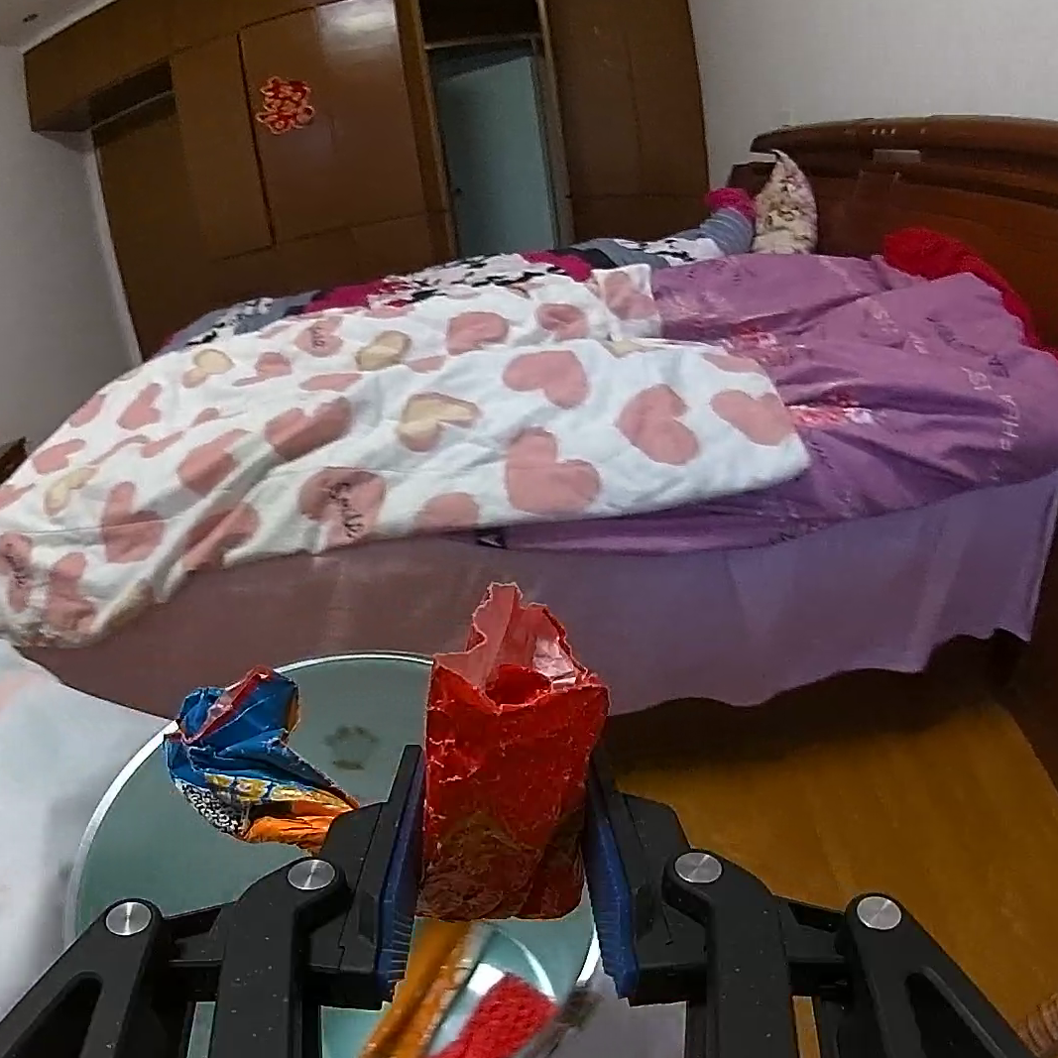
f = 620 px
The red bag near column 516, row 717 lies at a distance from the heart-print quilt near column 528, row 404 of about 695 millimeters.
The wardrobe sits 2269 millimeters from the camera.
In reality, the red bag is 26 millimeters wide.
When the heart-print quilt and the red bag are compared by distance to the camera, the closer is the red bag.
